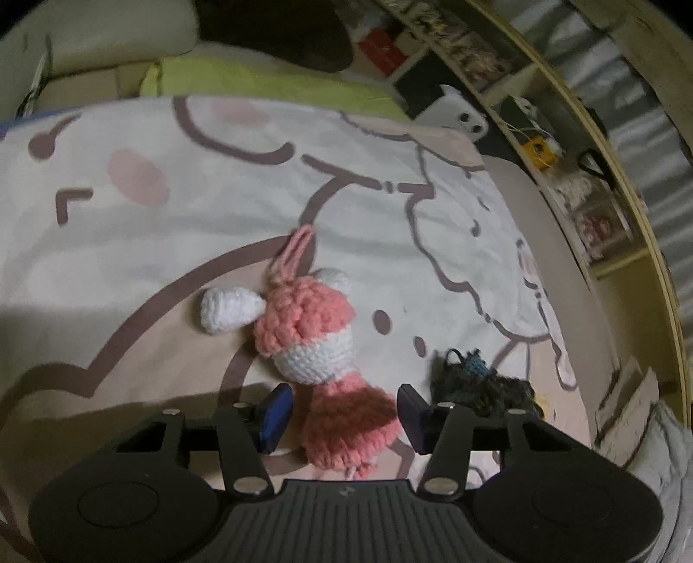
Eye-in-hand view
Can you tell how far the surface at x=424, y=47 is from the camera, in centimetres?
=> 90.7 centimetres
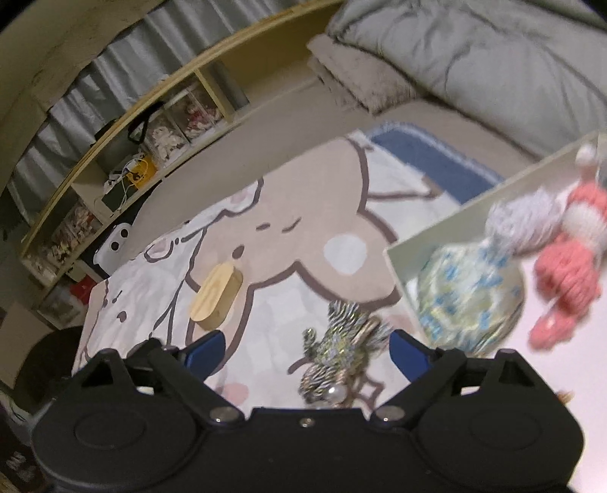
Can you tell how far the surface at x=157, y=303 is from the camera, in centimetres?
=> 40.9 centimetres
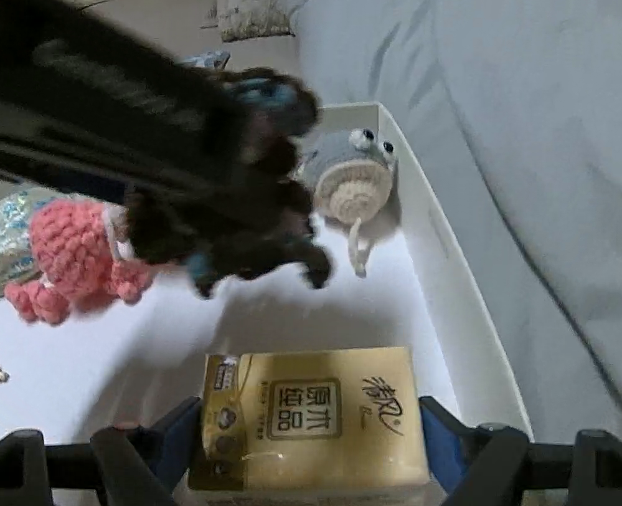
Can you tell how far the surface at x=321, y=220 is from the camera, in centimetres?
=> 28.4 centimetres
